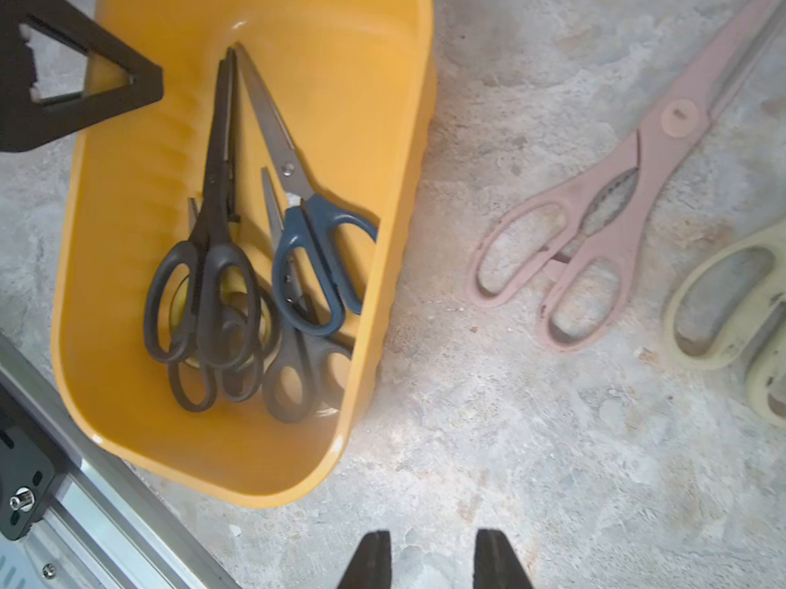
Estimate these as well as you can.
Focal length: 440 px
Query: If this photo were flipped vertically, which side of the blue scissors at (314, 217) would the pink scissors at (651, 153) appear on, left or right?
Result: right
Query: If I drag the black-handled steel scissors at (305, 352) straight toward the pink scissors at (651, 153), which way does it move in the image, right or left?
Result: right
